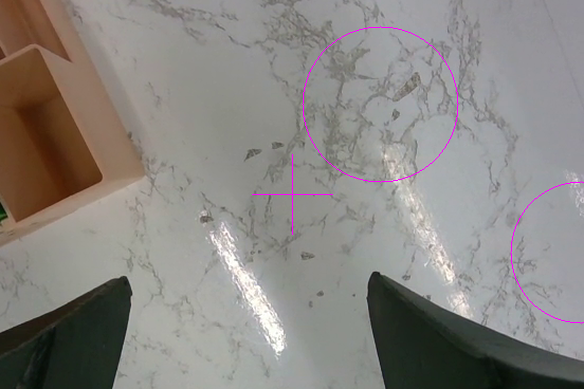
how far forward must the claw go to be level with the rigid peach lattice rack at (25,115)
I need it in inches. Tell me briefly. Around 7.2 inches forward.
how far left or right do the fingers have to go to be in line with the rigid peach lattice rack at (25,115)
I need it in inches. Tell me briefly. Maybe 6.6 inches left.
